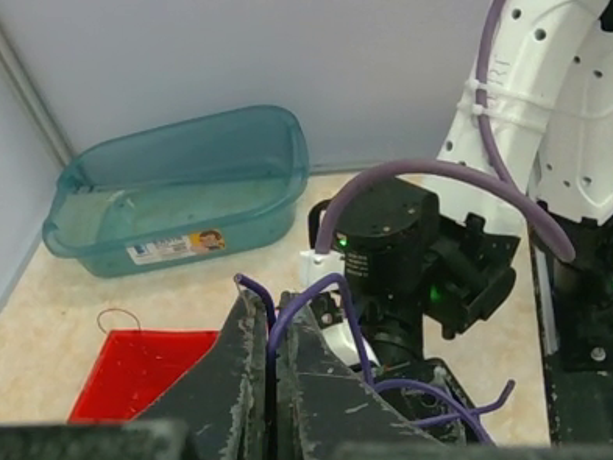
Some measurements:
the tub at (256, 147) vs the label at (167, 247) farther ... The tub.
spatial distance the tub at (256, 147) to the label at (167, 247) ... 233 millimetres.
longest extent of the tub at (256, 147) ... 381 millimetres.
